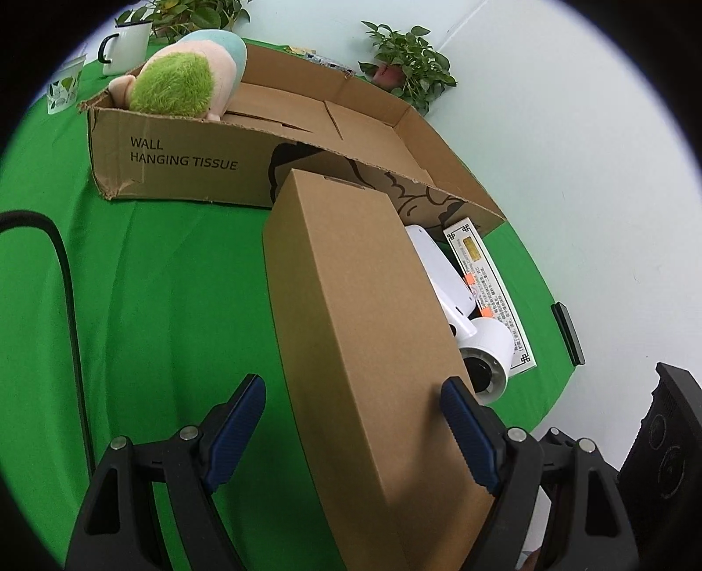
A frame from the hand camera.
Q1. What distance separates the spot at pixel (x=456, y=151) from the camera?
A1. around 84.5 cm

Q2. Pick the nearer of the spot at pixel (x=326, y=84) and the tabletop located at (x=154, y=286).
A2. the tabletop located at (x=154, y=286)

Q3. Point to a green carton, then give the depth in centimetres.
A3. I'd need a view that shows the green carton, and this one doesn't.

